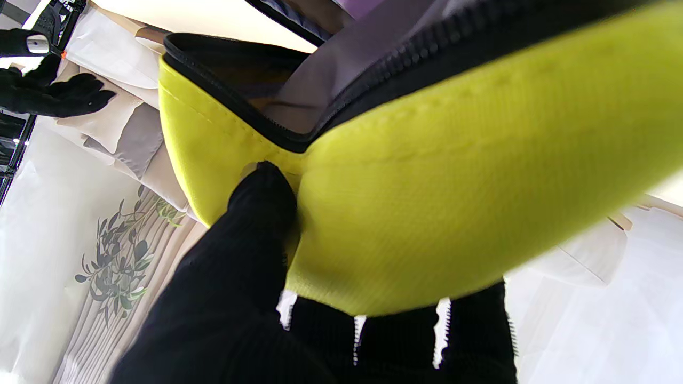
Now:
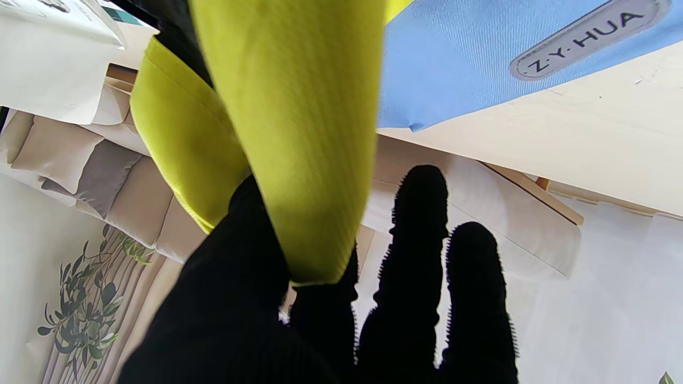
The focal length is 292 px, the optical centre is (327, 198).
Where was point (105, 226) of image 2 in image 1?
[141, 186]
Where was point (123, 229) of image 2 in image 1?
[157, 191]
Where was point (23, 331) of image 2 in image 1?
[62, 277]
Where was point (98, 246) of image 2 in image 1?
[133, 204]
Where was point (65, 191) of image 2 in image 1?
[105, 150]
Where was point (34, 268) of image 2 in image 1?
[74, 220]
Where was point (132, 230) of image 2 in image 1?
[165, 193]
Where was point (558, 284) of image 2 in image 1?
[594, 289]
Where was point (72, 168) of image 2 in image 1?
[112, 129]
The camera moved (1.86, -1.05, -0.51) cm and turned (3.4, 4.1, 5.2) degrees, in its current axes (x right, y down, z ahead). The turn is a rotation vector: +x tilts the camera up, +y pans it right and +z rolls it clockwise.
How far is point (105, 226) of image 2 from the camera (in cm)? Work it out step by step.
Same point in image 1: (141, 186)
Lens distortion: small
Without the rotation = (141, 186) rotated by (-3.4, -4.1, -5.2) degrees = (110, 222)
Parallax in x = 110 - 105 = 5 px, too small to triangulate
Depth by eye ≈ 74.3 cm
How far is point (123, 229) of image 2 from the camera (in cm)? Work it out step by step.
Same point in image 1: (157, 191)
Lens distortion: small
Without the rotation = (157, 191) rotated by (-3.4, -4.1, -5.2) degrees = (128, 226)
Parallax in x = 128 - 123 = 5 px, too small to triangulate
Depth by eye ≈ 73.0 cm
